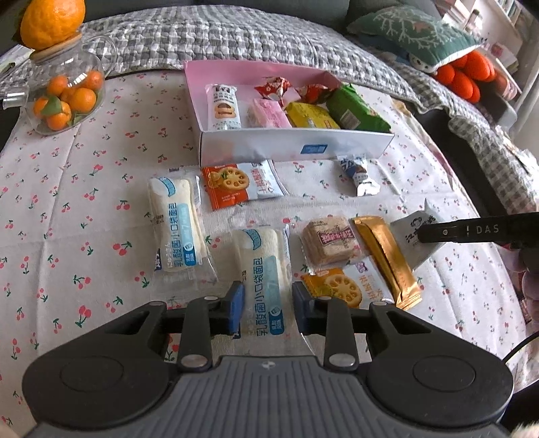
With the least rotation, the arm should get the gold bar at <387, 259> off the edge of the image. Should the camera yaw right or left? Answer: left
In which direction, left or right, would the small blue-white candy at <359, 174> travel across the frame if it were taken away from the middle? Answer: right
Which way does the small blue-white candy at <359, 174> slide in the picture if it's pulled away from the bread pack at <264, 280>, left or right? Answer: right
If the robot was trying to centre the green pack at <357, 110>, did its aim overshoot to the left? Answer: yes
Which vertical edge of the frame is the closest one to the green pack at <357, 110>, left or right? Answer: right
